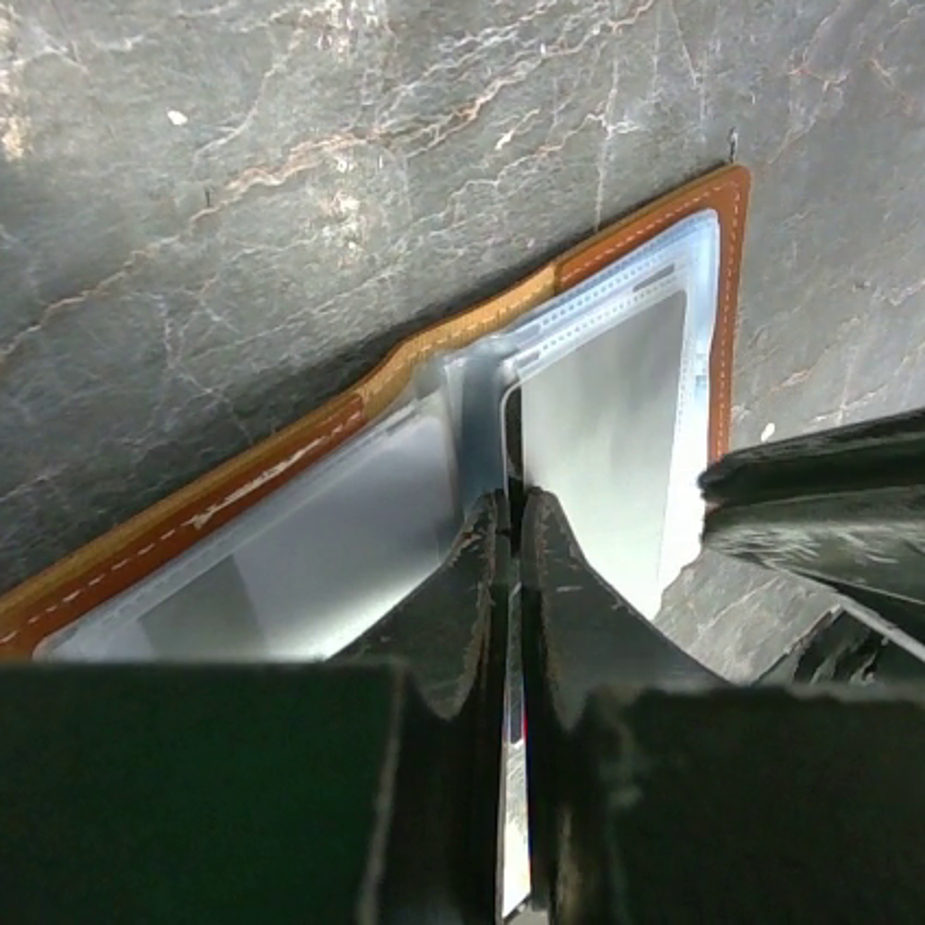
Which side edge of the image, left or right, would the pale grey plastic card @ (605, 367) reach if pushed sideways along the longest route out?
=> left
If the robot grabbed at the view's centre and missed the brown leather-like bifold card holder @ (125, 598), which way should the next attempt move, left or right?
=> left
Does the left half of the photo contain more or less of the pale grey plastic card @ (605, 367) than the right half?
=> less
